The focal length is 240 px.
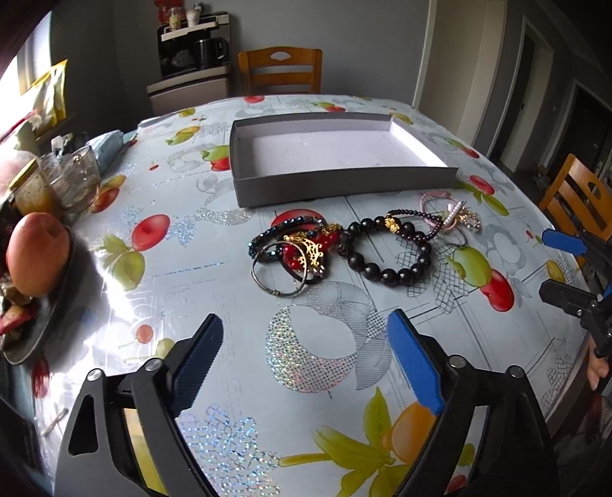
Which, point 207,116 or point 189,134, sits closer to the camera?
point 189,134

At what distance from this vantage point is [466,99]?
1.551 meters

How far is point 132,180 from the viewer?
11.41 inches

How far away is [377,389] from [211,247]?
0.185 metres

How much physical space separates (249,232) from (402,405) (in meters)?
0.197

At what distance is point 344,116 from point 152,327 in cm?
41.6

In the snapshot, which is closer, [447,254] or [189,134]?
[447,254]

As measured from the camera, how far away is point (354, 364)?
0.148 metres

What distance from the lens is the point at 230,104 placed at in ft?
1.623

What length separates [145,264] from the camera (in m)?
0.193

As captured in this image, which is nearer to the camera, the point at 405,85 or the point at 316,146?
the point at 316,146

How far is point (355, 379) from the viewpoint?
14.1 cm

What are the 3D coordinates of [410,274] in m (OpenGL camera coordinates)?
(0.087, -0.018, -0.182)

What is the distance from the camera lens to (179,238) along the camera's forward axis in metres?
0.216

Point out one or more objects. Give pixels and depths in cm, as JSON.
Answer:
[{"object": "empty grey tray", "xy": [344, 179], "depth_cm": 24.1}]

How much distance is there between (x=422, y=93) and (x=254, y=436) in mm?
2207

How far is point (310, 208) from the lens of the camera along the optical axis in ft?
0.811

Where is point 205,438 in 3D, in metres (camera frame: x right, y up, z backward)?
(-0.066, -0.121, -0.107)
